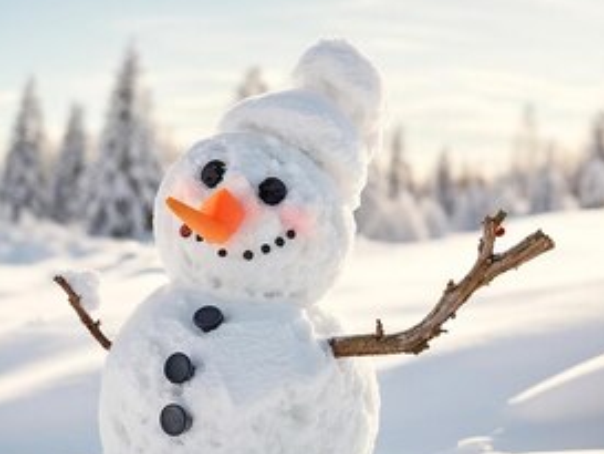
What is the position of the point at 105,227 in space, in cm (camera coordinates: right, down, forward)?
(-663, 1, 3034)

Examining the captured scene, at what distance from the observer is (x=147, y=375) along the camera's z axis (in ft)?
12.1

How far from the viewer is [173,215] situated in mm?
3937

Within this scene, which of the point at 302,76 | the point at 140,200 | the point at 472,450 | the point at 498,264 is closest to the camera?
the point at 498,264

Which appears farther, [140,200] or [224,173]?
[140,200]

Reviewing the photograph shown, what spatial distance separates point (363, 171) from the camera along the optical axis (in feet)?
13.8

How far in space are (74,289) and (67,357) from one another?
411 centimetres

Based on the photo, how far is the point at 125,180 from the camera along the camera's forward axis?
30223 mm

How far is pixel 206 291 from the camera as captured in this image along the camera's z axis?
12.9 feet

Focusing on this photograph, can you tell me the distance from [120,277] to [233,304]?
11.3 meters

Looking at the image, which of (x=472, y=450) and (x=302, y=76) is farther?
(x=472, y=450)

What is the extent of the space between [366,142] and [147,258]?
14.4m

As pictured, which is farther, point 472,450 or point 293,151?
point 472,450

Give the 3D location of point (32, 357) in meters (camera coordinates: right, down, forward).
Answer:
(-2.53, 1.23, 8.39)

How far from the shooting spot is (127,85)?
30.4 m

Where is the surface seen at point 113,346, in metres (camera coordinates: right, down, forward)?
(-0.83, 0.53, 3.95)

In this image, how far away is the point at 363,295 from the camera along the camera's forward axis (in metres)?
11.1

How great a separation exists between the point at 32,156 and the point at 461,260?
31235mm

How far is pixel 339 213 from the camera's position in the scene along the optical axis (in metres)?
3.99

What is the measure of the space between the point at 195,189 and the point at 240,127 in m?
0.44

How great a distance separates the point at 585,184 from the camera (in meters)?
42.7

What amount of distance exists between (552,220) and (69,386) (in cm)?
1551

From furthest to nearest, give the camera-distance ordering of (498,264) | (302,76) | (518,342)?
(518,342)
(302,76)
(498,264)
